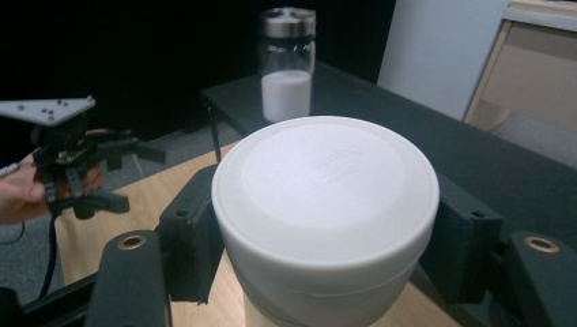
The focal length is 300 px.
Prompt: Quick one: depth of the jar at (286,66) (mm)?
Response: 239 mm or so.

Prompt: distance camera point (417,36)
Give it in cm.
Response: Approximately 161.5 cm.

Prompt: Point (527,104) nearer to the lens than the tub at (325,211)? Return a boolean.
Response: false

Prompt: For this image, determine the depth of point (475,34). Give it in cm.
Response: Estimated at 139.1 cm.

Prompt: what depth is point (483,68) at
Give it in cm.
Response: Estimated at 142.7 cm.

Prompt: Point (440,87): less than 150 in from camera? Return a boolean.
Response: true

